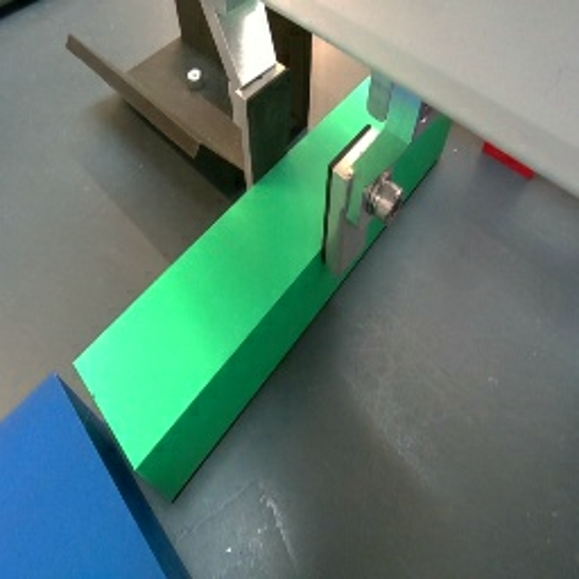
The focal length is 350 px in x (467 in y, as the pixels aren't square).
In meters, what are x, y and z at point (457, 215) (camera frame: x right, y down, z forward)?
(0.095, -0.030, 0.190)

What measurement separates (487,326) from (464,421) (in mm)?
39

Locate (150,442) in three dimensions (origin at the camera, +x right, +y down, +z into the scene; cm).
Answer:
(-4.1, 3.6, 10.9)

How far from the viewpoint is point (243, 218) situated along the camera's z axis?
0.148m

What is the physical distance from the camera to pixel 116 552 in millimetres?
91

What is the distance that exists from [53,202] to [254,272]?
14.0 centimetres

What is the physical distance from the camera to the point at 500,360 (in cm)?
15.3

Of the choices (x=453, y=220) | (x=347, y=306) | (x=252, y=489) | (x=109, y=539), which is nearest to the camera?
(x=109, y=539)

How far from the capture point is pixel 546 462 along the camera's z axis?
0.134 metres

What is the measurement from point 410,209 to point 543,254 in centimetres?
6.8

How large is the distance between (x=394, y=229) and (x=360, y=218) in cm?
6.8

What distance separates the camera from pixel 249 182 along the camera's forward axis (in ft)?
0.528

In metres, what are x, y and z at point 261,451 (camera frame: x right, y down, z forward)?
(-0.009, 0.048, 0.139)

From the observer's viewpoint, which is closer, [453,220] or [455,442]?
[455,442]

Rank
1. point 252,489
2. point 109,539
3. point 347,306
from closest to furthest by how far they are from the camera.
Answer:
point 109,539 → point 252,489 → point 347,306

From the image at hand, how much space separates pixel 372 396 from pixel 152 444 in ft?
0.284

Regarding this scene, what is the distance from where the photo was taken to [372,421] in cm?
14.3

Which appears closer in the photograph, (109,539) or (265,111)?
(109,539)

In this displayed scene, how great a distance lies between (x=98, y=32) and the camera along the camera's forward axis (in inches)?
11.15

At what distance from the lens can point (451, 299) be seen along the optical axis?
0.167 m

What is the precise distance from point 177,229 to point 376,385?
11.8 centimetres

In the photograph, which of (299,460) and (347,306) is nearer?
(299,460)

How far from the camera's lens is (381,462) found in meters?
0.136
